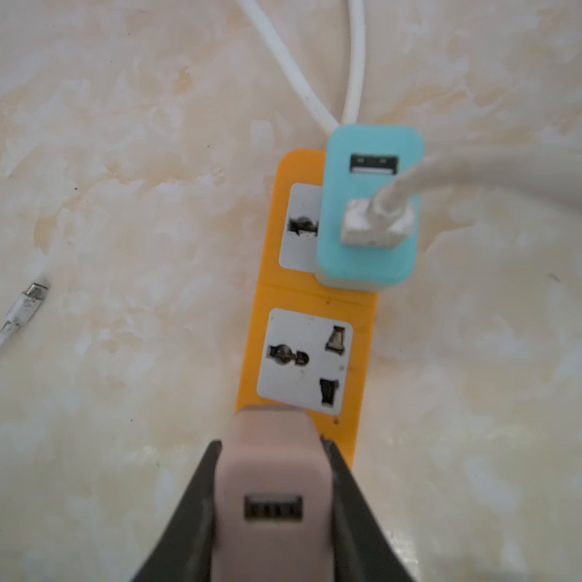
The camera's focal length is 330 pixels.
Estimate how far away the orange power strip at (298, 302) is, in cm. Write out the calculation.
Physical span ~ 4.6 cm
Edge pixels: (255, 296), (375, 315)
Span in the image = sqrt((375 - 255)**2 + (315 - 296)**2) = 121 px
Distance from the camera = focal length * physical span / span in the image = 330 * 4.6 / 121 = 12.5 cm
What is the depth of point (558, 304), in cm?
14.4
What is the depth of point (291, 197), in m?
0.13
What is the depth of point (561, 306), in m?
0.14
